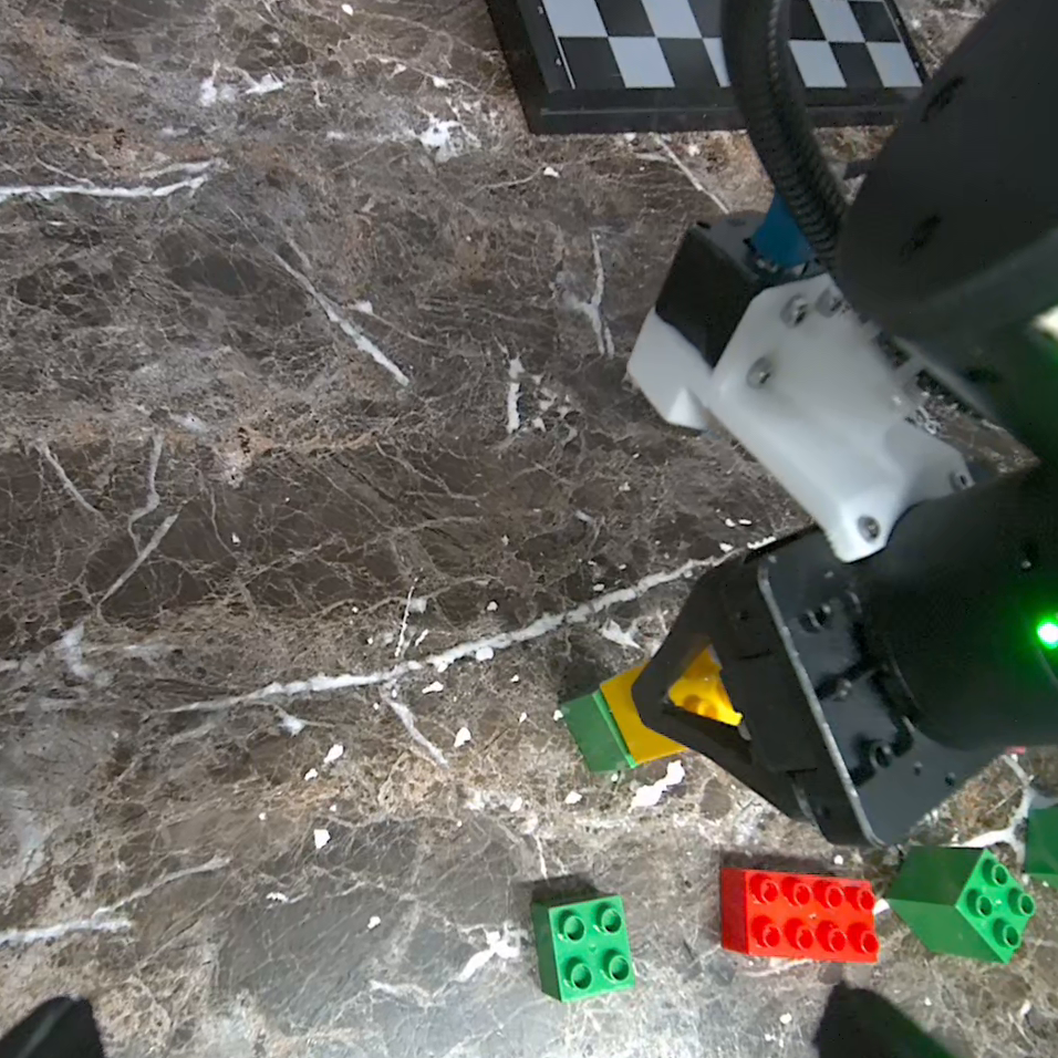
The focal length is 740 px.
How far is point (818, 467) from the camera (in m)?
0.166
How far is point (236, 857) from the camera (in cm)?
28.0
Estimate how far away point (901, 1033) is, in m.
0.082
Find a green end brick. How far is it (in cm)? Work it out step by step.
Pixel: (957, 895)
Edge pixels: (939, 952), (985, 851)
Size in the image = √((985 - 939)² + (952 - 851)²) = 111 px
Actual size ≈ 4.8 cm
Depth = focal length × actual size / size in the image = 740 × 4.8 / 111 = 32.0 cm
